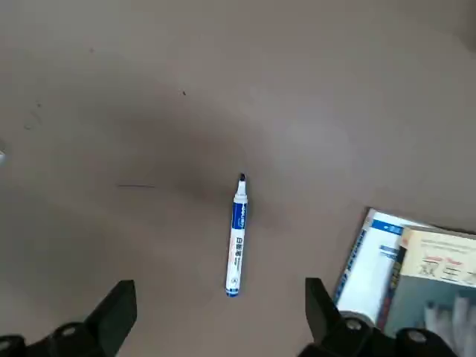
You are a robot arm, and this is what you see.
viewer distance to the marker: 30.9 centimeters
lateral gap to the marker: right by 0.7 centimeters
